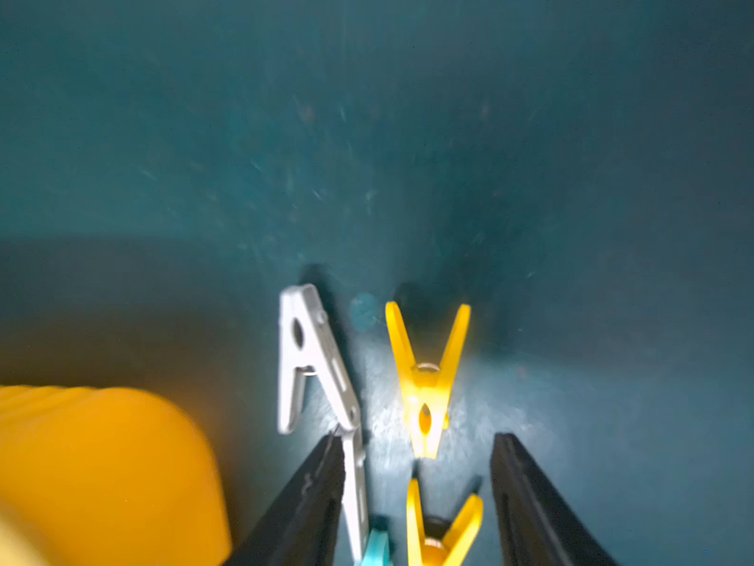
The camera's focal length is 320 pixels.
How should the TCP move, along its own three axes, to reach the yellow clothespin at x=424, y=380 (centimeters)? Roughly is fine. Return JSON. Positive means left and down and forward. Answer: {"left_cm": 0, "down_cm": 0, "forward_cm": 3}
